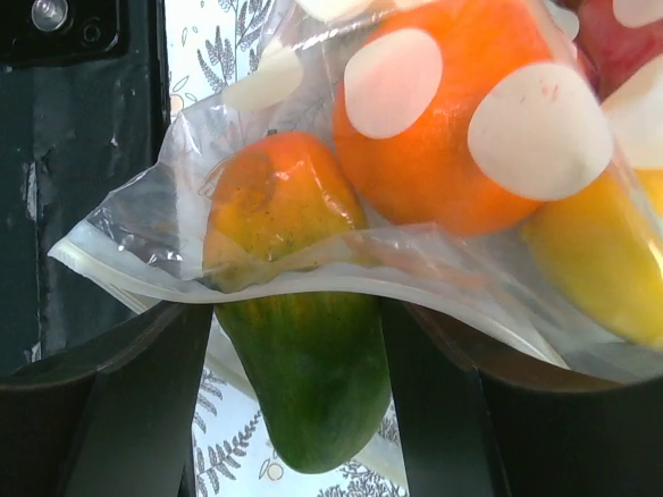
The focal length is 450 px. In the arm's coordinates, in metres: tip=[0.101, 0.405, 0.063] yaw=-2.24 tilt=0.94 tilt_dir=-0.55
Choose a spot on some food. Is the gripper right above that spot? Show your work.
Food: pixel (311, 352)
Where the gripper would land: (295, 286)
Error right in the picture ≈ 0.008 m
Error up in the picture ≈ -0.017 m
Picture right, in the arm's axes = (cos(yaw), sin(yaw)) = (cos(-2.24), sin(-2.24)) = (-0.620, -0.784)
Picture up, in the arm's axes = (-sin(yaw), cos(yaw)) = (0.784, -0.620)
Move = error right * picture right + error up * picture up = 0.008 * (-0.620, -0.784) + (-0.017) * (0.784, -0.620) = (-0.018, 0.004) m
Target = tip + move = (0.101, 0.405) + (-0.018, 0.004) = (0.083, 0.409) m
Distance to move = sqrt((-0.018)^2 + 0.004^2) = 0.018 m
Lined up (within 0.02 m)? 0.018 < 0.02, so yes
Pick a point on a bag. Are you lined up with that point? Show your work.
Bag: pixel (417, 150)
Where the gripper would land: (295, 286)
Error right in the picture ≈ 0.036 m
Error up in the picture ≈ 0.038 m
Picture right, in the arm's axes = (cos(yaw), sin(yaw)) = (cos(-2.24), sin(-2.24)) = (-0.620, -0.784)
Picture up, in the arm's axes = (-sin(yaw), cos(yaw)) = (0.784, -0.620)
Move = error right * picture right + error up * picture up = 0.036 * (-0.620, -0.784) + 0.038 * (0.784, -0.620) = (0.007, -0.052) m
Target = tip + move = (0.101, 0.405) + (0.007, -0.052) = (0.108, 0.353) m
Distance to move = sqrt(0.007^2 + (-0.052)^2) = 0.052 m
Lined up (within 0.02 m)? 0.052 >= 0.02, so no
